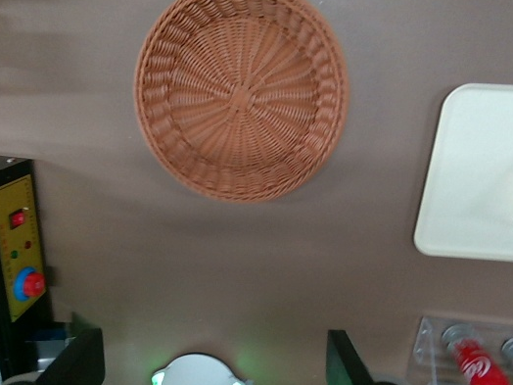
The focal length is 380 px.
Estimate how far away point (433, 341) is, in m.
0.68
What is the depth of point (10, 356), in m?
0.64
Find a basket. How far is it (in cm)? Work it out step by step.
Position in the image: (242, 80)
Endpoints: (135, 90), (348, 90)
Size in pixels = 348 - 135 = 213 px
True size ≈ 28.8 cm
Distance from the camera = focal length × true size / size in pixels = 380 × 28.8 / 213 = 51.4 cm
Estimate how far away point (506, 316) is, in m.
0.66
